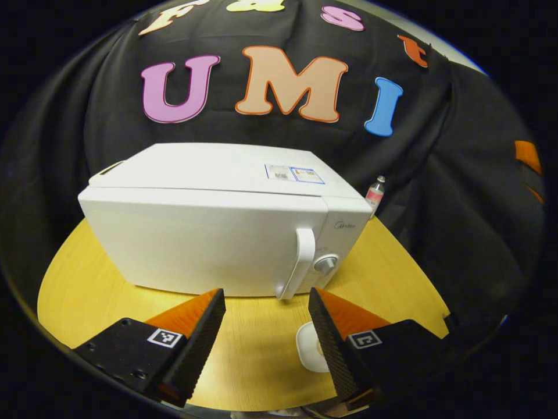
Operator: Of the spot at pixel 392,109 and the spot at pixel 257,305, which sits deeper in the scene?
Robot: Farther: the spot at pixel 392,109
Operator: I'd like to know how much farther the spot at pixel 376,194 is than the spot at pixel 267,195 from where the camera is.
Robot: by 36.7 cm
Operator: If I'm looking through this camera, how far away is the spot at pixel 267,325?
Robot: Around 28.0 cm.
